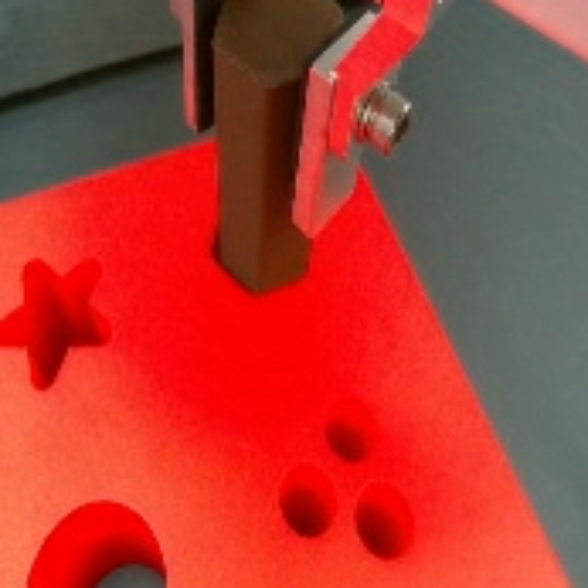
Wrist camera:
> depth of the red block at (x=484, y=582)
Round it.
around 0.14 meters
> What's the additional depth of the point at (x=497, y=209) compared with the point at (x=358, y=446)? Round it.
around 0.10 meters
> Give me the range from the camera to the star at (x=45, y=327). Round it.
around 0.18 meters
